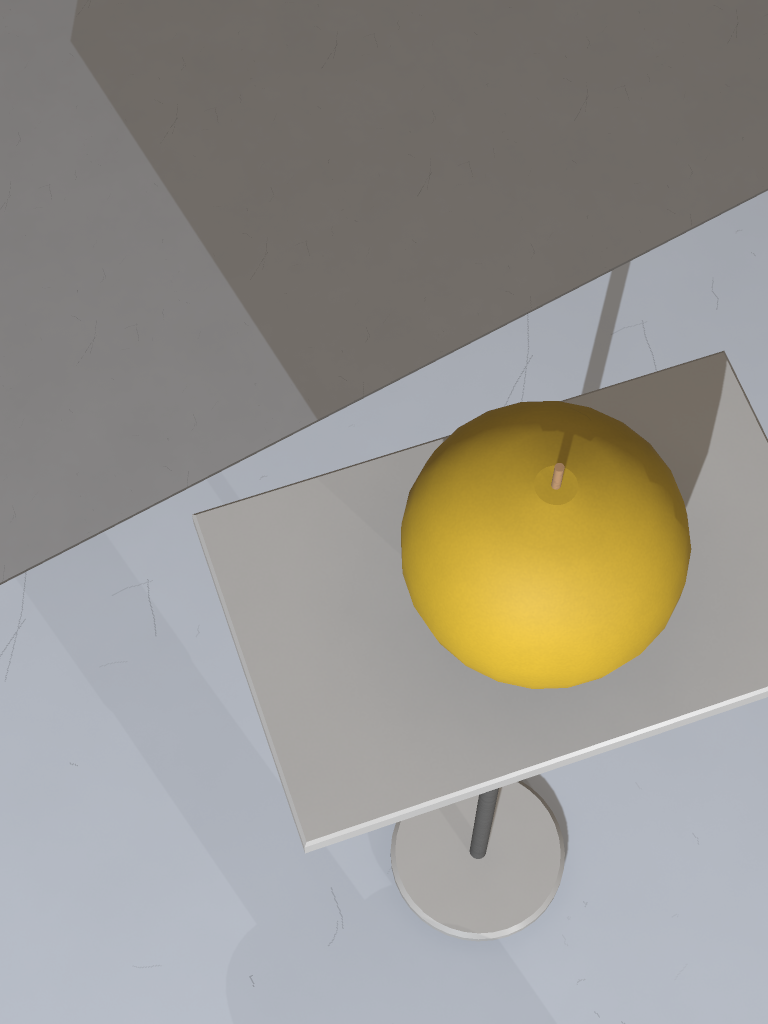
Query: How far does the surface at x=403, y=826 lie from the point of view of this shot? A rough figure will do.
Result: 0.82 metres
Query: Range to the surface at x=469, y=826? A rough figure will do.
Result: 0.82 metres
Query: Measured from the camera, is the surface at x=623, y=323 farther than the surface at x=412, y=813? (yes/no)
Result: yes
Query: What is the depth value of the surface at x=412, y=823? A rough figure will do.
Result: 0.82 metres
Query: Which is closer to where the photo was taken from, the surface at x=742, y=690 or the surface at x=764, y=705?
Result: the surface at x=742, y=690
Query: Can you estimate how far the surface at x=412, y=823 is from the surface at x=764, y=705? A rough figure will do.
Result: 0.17 metres
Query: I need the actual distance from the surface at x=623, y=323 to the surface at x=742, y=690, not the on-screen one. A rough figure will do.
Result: 0.42 metres
